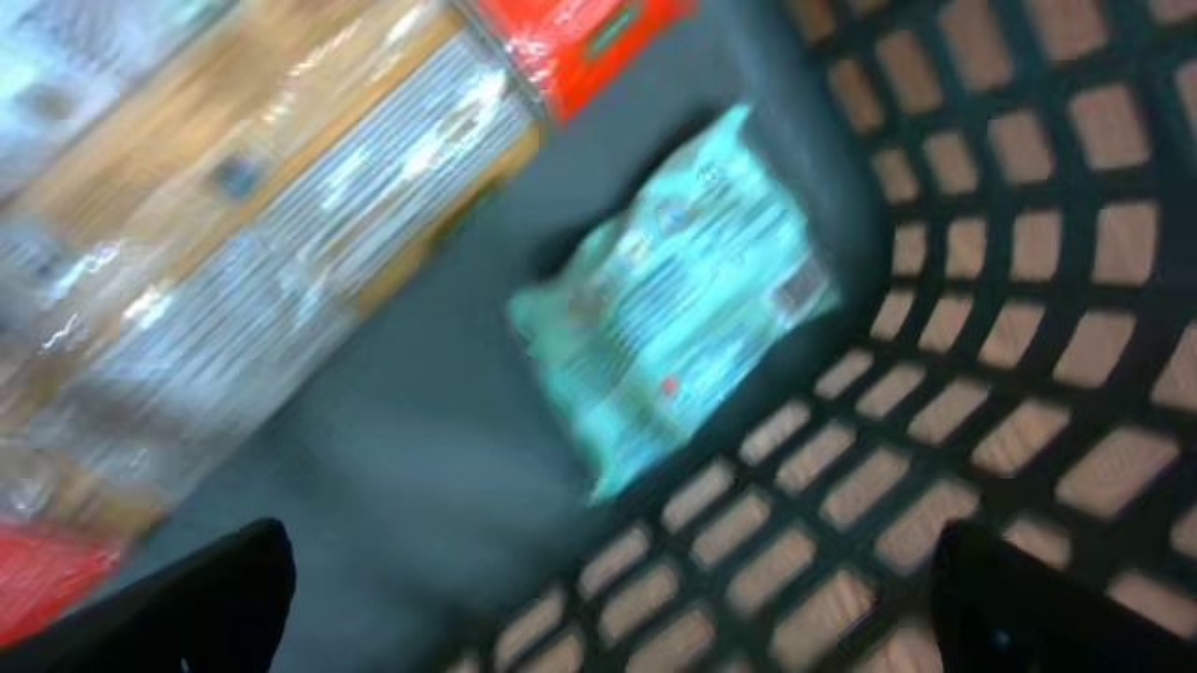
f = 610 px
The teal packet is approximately 0.07 m in width.
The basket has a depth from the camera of 0.18 m.
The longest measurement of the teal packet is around 0.11 m.
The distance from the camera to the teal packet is 0.20 m.
